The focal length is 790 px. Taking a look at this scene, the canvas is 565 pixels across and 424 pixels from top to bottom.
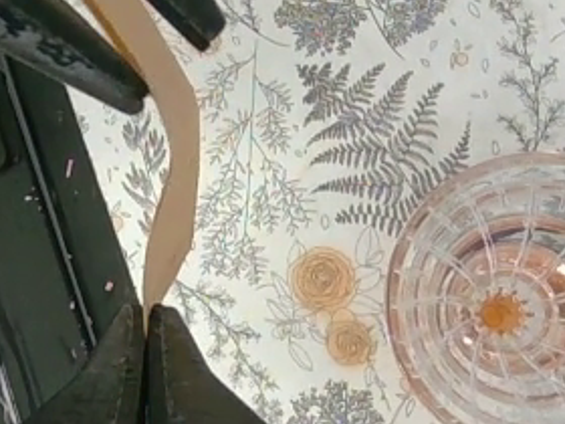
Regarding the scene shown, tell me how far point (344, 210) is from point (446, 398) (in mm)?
224

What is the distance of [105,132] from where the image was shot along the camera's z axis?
52.2 cm

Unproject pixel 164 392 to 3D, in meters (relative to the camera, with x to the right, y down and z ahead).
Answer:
(-0.015, 0.022, 0.097)

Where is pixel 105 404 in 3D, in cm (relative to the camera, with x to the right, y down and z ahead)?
(-2.1, 2.3, 9.1)

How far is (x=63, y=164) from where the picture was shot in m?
0.53

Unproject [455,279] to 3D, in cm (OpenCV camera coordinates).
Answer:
(6.7, 2.7, 33.0)

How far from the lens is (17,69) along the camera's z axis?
1.817 ft

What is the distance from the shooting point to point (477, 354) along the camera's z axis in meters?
0.33

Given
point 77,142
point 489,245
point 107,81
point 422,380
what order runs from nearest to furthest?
point 107,81
point 422,380
point 489,245
point 77,142

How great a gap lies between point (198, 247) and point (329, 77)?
0.446 feet

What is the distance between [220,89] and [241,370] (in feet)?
0.59

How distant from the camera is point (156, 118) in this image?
1.706ft

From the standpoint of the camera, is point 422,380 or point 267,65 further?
point 267,65

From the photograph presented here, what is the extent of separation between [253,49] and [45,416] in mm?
453

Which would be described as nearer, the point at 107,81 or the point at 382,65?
the point at 107,81

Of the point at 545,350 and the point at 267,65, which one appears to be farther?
the point at 267,65

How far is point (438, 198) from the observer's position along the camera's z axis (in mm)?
293

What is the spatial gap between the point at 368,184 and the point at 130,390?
412 mm

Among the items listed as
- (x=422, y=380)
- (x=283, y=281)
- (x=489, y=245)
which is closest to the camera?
(x=422, y=380)

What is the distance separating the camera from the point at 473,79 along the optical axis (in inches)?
19.89

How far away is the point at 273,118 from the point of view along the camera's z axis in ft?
1.68

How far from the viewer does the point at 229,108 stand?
1.695 ft

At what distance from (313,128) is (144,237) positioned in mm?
129
